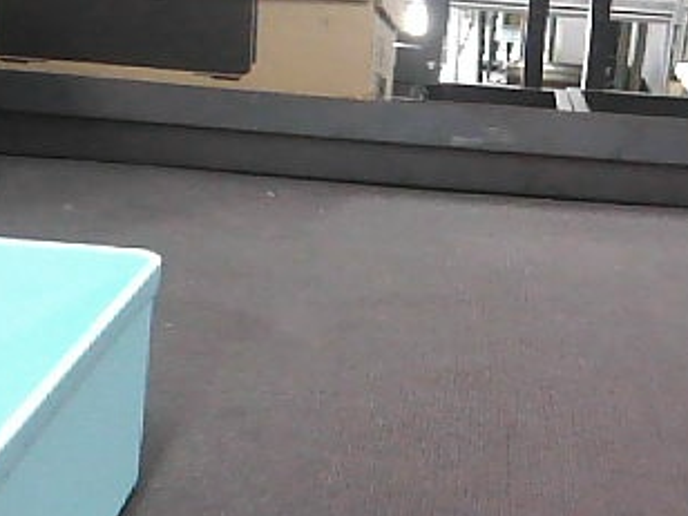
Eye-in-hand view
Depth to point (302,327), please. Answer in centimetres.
Approx. 66.7 centimetres.
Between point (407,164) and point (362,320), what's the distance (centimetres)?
Approx. 36.4 centimetres.
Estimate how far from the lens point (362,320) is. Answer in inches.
Approx. 26.9 inches.
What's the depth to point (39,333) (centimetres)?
Approx. 47.5 centimetres.
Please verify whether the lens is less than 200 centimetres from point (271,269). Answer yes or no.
Yes.
